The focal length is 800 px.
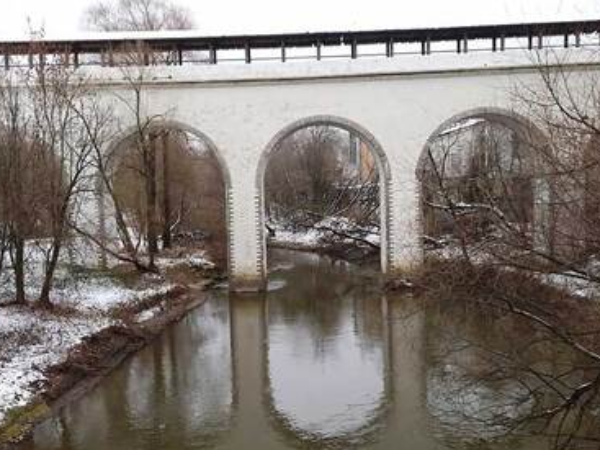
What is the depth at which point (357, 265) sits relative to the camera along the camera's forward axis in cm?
3201

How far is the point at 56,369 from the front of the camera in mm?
13904

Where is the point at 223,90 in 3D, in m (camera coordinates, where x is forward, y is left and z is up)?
(23.43, 2.25, 3.93)

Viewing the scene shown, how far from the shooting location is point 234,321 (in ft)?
66.2

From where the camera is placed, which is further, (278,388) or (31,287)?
(31,287)

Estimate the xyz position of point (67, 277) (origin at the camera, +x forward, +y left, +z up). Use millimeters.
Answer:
(20826, 6079, -1370)

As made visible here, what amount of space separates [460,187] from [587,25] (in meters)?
13.3

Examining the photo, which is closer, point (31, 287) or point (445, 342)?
point (445, 342)

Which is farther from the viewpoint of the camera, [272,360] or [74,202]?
[74,202]

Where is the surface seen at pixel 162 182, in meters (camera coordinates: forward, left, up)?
(29.32, 5.05, 1.56)

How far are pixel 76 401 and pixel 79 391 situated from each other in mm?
510

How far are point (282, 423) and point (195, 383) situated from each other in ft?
9.89

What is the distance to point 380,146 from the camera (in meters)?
23.5

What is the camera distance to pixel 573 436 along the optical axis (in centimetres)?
558

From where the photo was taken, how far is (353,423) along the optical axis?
36.9 ft

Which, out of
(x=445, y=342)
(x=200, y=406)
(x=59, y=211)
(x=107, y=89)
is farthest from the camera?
(x=107, y=89)

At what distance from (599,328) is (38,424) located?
8.15 m

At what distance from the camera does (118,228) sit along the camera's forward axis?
24.4 metres

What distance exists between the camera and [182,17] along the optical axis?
144 ft

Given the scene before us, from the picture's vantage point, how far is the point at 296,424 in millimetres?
11362

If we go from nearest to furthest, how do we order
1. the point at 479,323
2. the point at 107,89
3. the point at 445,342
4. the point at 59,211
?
1. the point at 479,323
2. the point at 445,342
3. the point at 59,211
4. the point at 107,89

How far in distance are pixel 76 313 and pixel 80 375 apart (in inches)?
165

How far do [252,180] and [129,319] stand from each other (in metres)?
6.63
